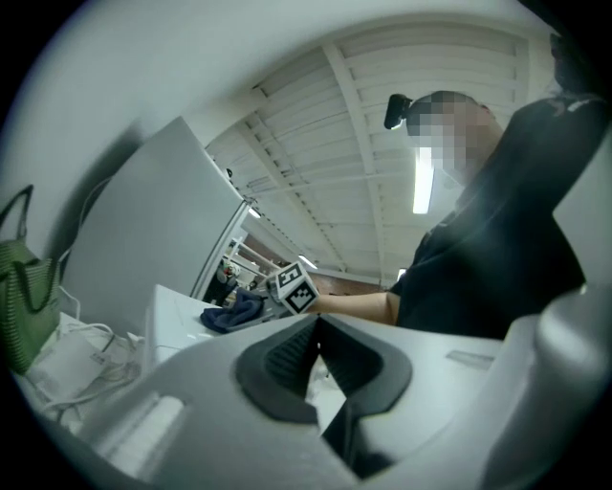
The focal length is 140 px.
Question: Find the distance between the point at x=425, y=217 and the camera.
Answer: 80.1 in

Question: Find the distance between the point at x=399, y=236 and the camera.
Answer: 107.7 in

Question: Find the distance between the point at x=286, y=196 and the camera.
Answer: 102.7 in

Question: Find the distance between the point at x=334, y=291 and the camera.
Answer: 174.9 in

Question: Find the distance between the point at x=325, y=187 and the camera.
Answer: 91.8 in

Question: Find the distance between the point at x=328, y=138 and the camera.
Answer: 62.1 in

